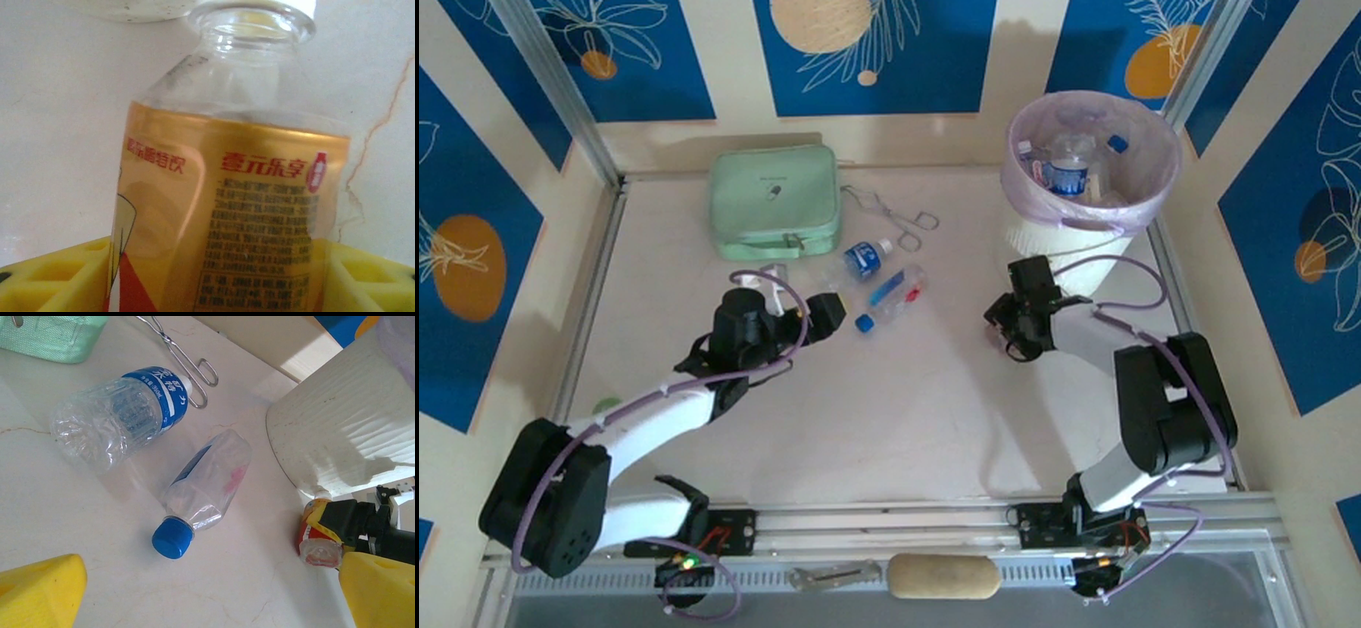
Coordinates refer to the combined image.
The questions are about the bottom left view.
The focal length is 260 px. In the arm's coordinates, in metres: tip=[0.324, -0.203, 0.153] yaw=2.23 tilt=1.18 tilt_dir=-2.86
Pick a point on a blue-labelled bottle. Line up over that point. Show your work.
Blue-labelled bottle: at (116, 413)
Spot straight below the gripper: (84, 601)
Offset right in the picture: about -0.028 m, after correcting for the viewing angle (in raw pixels, the point is right of the landing spot)
Offset up in the picture: about 0.115 m
Picture right, in the arm's axes = (cos(yaw), sin(yaw)) = (cos(2.23), sin(2.23)) = (-0.612, 0.790)
Picture up, in the arm's axes = (-sin(yaw), cos(yaw)) = (-0.790, -0.612)
Move = offset right * picture right + offset up * picture up = -0.028 * (-0.612, 0.790) + 0.115 * (-0.790, -0.612) = (-0.074, -0.092) m
Goal = tip + move = (0.324, -0.203) + (-0.074, -0.092) = (0.250, -0.295) m
Length of the move = sqrt((-0.074)^2 + (-0.092)^2) = 0.118 m
Lined up to begin with (within 0.02 m)? 0.118 >= 0.02, so no
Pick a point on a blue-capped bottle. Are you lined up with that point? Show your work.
Blue-capped bottle: at (207, 482)
Spot straight below the gripper: (84, 601)
Offset right in the picture: about 0.070 m
Offset up in the picture: about 0.102 m
Picture right, in the arm's axes = (cos(yaw), sin(yaw)) = (cos(2.23), sin(2.23)) = (-0.612, 0.790)
Picture up, in the arm's axes = (-sin(yaw), cos(yaw)) = (-0.790, -0.612)
Move = offset right * picture right + offset up * picture up = 0.070 * (-0.612, 0.790) + 0.102 * (-0.790, -0.612) = (-0.123, -0.007) m
Goal = tip + move = (0.324, -0.203) + (-0.123, -0.007) = (0.201, -0.210) m
Length of the move = sqrt((-0.123)^2 + (-0.007)^2) = 0.123 m
Lined up (within 0.02 m)? 0.123 >= 0.02, so no
